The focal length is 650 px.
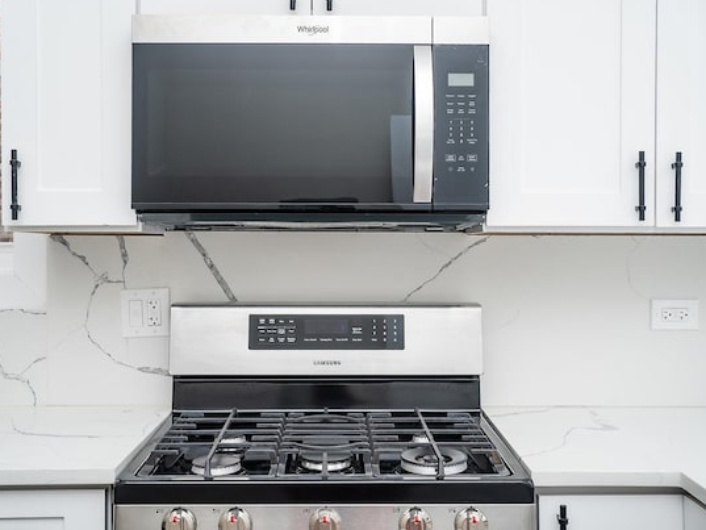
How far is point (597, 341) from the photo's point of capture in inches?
72.8

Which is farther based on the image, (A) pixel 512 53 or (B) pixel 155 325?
(B) pixel 155 325

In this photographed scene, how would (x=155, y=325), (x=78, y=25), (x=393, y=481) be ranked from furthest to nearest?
1. (x=155, y=325)
2. (x=78, y=25)
3. (x=393, y=481)

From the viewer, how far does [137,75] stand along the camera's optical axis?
145cm

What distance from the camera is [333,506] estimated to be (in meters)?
1.24

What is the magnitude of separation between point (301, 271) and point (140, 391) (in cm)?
57

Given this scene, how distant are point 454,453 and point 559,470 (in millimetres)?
227

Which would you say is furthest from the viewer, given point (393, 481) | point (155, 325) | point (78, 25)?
point (155, 325)

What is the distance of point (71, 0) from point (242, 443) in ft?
3.56

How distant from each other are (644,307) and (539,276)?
1.02ft

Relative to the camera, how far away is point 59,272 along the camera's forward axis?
183 centimetres

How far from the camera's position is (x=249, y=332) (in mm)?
1741

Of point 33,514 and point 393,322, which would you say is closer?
point 33,514

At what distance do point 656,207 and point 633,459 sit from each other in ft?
1.90

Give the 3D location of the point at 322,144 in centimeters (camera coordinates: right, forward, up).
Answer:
(-7, 146, 27)

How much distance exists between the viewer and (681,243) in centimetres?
185

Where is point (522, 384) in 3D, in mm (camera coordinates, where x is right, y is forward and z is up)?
(481, 1848, -340)

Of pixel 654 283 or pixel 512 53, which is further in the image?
pixel 654 283

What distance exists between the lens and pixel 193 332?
1745 mm

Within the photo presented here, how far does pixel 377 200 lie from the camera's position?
1.46 metres

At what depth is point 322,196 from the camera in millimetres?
1459

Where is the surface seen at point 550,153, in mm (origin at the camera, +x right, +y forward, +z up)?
(459, 1515, 260)

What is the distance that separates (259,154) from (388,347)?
0.63 m
